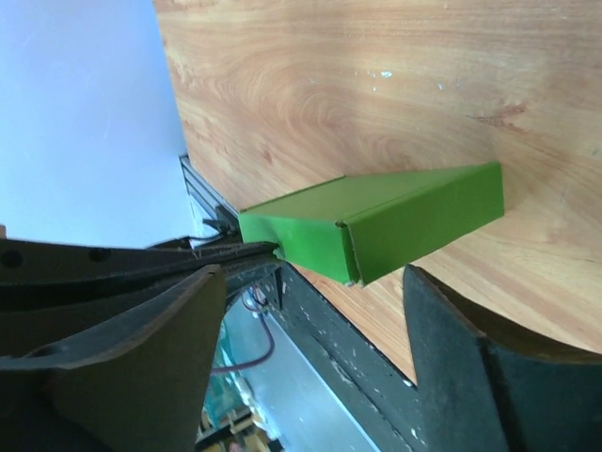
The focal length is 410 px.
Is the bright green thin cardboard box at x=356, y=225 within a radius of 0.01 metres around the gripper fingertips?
No
